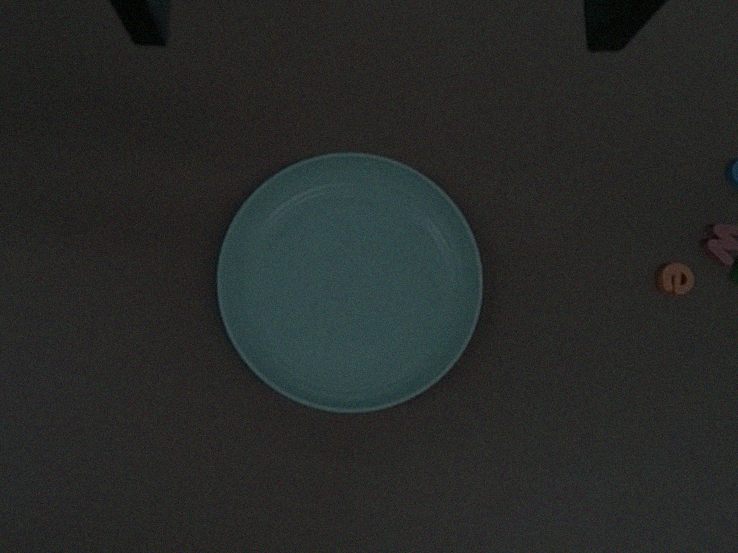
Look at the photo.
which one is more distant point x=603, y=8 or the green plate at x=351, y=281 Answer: That's the green plate at x=351, y=281.
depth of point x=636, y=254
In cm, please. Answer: Depth: 58.2 centimeters.
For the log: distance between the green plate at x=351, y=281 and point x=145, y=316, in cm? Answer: approx 16.2 centimeters
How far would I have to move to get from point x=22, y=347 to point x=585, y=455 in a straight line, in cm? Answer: Straight line: 43.7 centimeters.
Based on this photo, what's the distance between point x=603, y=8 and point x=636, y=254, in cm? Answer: Straight line: 47.0 centimeters.
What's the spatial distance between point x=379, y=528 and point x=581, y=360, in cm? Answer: Straight line: 20.2 centimeters.
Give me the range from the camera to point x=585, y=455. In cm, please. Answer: The depth is 54.4 centimeters.
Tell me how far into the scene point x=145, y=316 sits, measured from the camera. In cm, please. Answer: Around 53.7 centimeters.
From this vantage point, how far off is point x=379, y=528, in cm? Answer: Point x=379, y=528 sits about 51.9 centimeters away.
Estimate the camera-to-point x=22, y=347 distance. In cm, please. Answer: 52.4 centimeters or so.
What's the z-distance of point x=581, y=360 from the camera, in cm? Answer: I'd say 55.9 centimeters.
